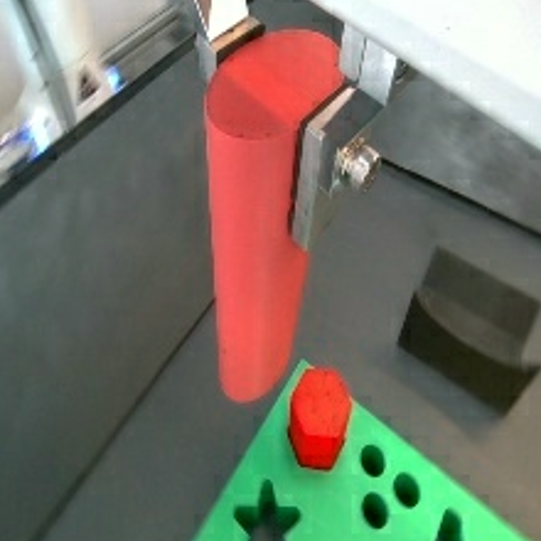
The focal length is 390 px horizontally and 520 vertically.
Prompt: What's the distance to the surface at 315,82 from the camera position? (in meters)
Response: 0.138 meters

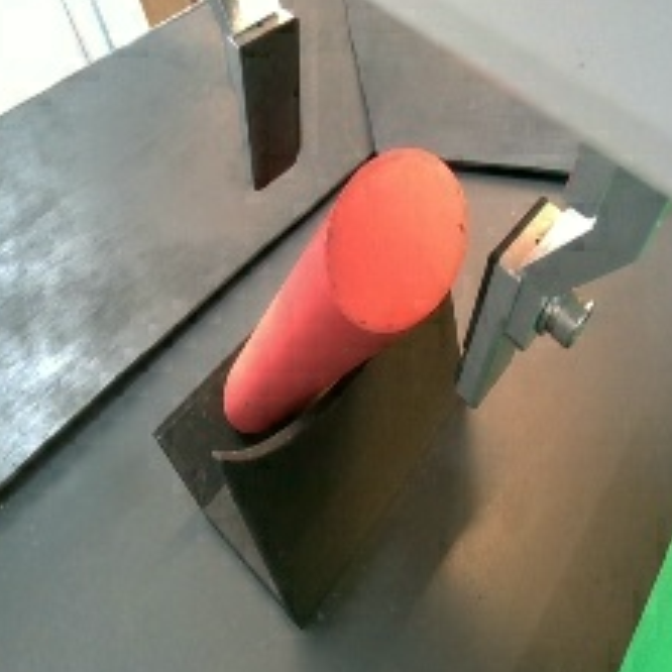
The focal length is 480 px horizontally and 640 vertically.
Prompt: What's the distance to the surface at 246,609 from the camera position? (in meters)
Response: 0.202 meters

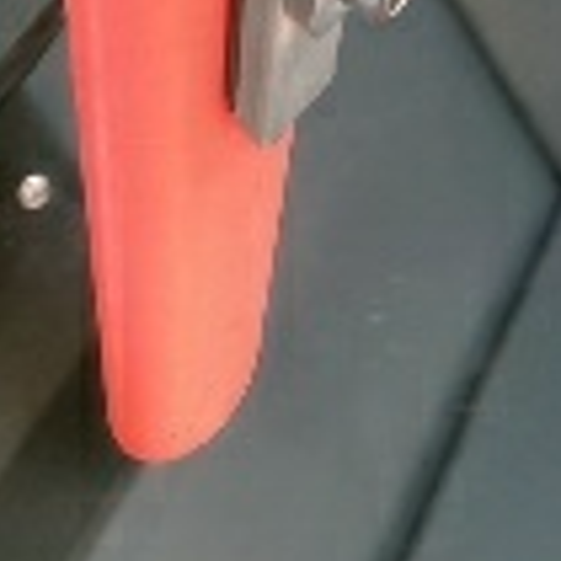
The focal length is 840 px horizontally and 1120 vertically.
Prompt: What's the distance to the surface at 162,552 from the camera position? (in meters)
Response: 0.324 meters

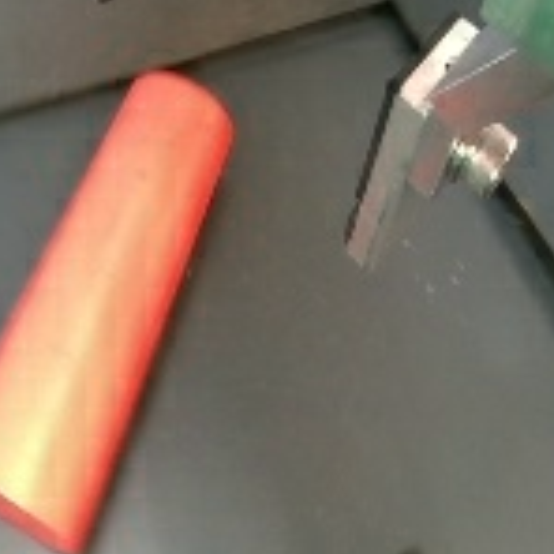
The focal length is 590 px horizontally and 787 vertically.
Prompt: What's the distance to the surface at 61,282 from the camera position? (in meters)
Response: 0.211 meters

